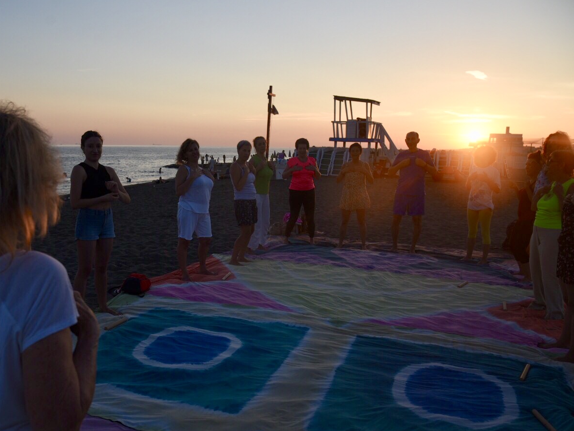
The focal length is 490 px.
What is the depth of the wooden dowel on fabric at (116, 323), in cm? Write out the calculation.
Opposite edges: (101, 323), (128, 319)
Real size ≈ 27.0 cm
Apparent size = √((128 − 101)² + (323 − 319)²) = 27 px
Depth = focal length × real size ÷ apparent size = 490 × 27.0 ÷ 27 = 490.0 cm
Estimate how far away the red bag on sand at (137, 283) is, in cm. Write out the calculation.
Opposite edges: (121, 285), (151, 285)
Real size ≈ 35.4 cm
Apparent size = 151 − 121 = 30 px
Depth = focal length × real size ÷ apparent size = 490 × 35.4 ÷ 30 = 578.2 cm
